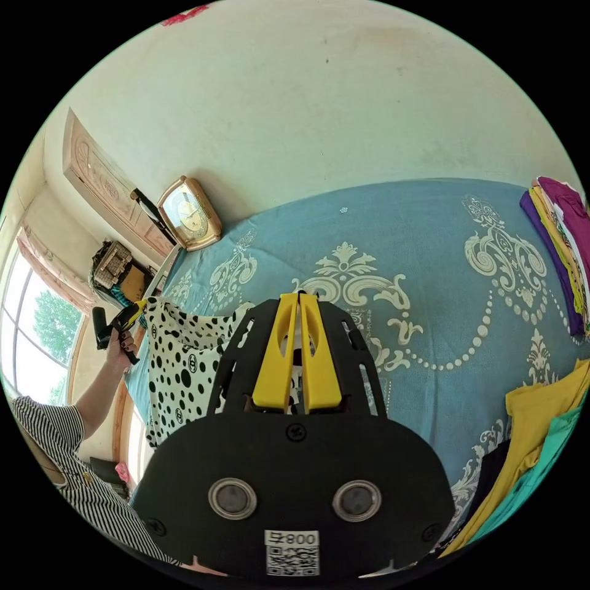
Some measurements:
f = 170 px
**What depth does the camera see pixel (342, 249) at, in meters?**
About 0.412 m.

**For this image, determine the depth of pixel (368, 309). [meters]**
About 0.313 m.

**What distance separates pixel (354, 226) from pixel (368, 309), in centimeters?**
About 24.9 cm.

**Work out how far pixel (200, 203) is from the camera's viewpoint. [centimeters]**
About 69.5 cm.

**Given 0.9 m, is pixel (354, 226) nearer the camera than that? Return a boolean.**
True

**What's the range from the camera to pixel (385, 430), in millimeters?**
About 43 mm.

